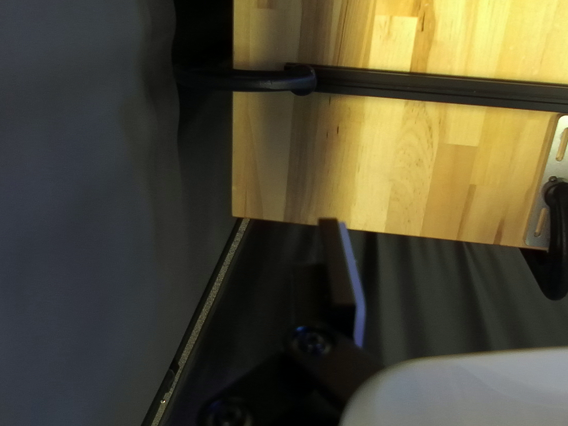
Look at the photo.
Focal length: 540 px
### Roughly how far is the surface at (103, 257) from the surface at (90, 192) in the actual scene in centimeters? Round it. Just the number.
7

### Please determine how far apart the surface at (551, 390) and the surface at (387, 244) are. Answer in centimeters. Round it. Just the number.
70

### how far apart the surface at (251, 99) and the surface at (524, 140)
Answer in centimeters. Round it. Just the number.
24

